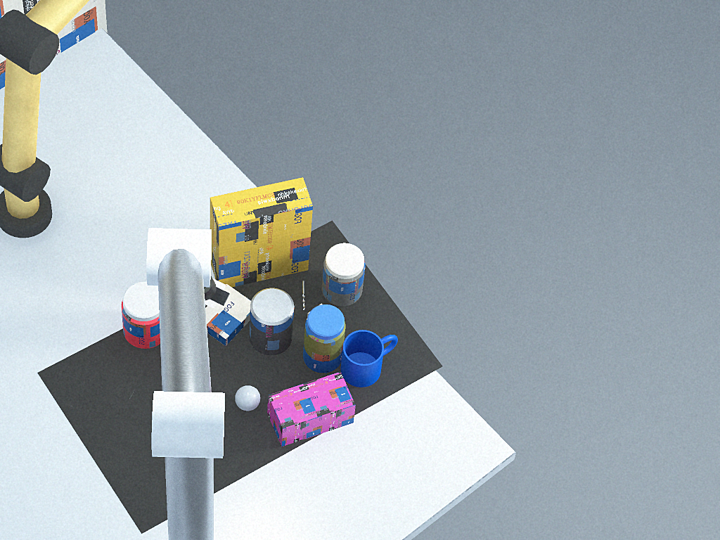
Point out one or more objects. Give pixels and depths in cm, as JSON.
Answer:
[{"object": "jar", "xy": [324, 339], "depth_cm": 341.2}, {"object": "box", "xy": [311, 408], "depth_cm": 340.3}]

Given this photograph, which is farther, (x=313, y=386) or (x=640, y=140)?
(x=640, y=140)

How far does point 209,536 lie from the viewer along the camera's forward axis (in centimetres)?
302.0

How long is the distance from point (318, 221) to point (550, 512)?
82.2 cm

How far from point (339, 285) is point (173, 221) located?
34.7 cm

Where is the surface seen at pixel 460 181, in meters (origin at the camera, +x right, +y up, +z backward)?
(0.221, 0.193, -4.489)

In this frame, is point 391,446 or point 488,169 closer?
point 391,446

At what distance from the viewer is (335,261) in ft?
11.520

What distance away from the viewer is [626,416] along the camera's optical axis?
4.207 metres

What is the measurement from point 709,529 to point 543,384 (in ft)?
1.473

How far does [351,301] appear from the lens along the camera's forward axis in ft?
11.723

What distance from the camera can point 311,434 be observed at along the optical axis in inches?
135.39

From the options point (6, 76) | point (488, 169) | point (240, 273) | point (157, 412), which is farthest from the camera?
point (488, 169)

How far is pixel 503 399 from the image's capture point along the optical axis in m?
4.210

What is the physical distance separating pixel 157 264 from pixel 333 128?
152.9cm

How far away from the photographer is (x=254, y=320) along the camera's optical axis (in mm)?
3450

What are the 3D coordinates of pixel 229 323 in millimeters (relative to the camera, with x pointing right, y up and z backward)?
(-224, -91, -3526)

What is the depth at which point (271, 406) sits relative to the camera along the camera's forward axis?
341.1cm
